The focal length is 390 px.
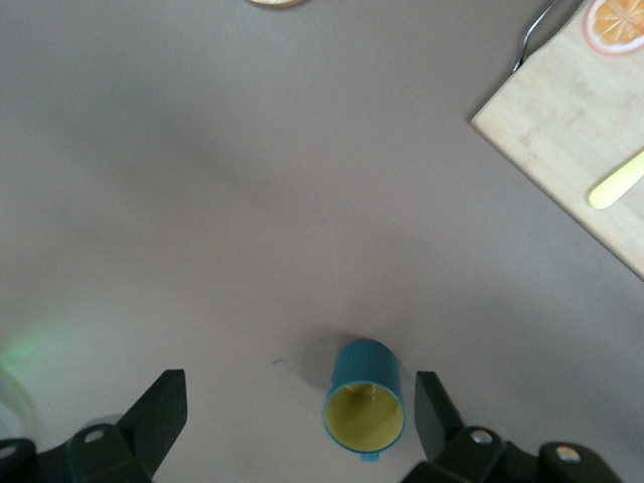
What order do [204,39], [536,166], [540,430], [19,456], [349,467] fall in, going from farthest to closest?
1. [349,467]
2. [540,430]
3. [204,39]
4. [536,166]
5. [19,456]

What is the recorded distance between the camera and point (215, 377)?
50.3cm

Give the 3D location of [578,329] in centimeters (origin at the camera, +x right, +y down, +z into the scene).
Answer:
(28.2, 9.3, 43.1)

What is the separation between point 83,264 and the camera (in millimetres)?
493

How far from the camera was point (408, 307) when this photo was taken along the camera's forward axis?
451 millimetres

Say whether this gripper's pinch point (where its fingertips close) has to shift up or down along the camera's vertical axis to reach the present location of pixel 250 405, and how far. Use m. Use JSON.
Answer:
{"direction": "down", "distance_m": 0.144}

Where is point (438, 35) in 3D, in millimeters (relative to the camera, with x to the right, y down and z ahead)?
(113, -210, 387)

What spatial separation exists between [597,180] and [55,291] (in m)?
0.65

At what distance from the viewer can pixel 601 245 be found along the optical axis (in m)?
0.41

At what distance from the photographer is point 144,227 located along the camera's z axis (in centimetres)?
47.1

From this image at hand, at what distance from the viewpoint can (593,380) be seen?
0.44 meters

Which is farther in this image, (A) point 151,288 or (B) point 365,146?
(A) point 151,288

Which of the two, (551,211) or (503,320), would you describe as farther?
(503,320)

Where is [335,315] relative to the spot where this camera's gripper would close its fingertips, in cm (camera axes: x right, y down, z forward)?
(2.3, 2.0, 30.0)

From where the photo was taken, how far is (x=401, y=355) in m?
0.46

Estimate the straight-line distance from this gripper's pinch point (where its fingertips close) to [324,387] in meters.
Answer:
0.34

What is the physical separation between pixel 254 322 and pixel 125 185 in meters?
0.23

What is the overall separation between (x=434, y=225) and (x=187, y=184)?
28.5 centimetres

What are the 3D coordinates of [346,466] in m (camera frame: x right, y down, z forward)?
(0.028, 0.288, 0.506)

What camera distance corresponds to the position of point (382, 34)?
0.39 metres

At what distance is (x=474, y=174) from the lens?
410 mm

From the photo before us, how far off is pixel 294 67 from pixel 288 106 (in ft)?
0.13

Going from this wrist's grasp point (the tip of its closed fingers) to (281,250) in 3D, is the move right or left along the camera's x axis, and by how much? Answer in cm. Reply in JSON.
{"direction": "left", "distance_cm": 4.1}

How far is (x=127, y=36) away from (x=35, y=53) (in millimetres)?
115

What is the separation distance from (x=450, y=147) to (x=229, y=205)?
25.2cm

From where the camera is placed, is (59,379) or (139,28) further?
(59,379)

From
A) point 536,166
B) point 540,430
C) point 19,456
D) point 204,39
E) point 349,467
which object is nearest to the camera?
point 19,456
